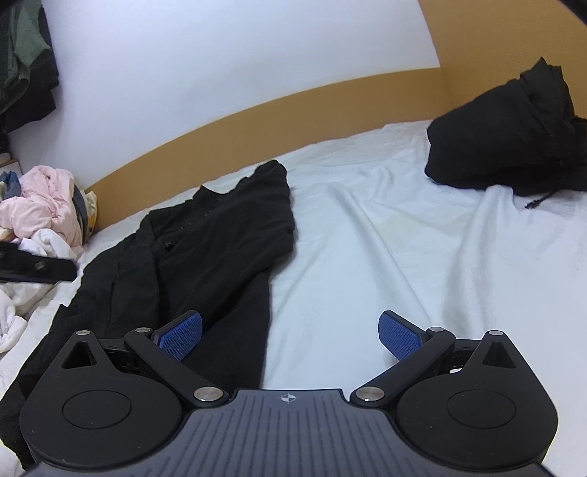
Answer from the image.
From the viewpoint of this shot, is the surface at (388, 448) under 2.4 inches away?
yes
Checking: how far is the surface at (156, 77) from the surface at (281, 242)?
around 38.4 inches
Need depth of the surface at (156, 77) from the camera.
around 32.0 inches
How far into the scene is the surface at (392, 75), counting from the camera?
around 31.6 inches
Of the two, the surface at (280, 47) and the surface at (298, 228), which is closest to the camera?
the surface at (298, 228)
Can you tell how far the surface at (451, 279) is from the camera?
around 7.4 inches
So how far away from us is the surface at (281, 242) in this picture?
around 12.1 inches
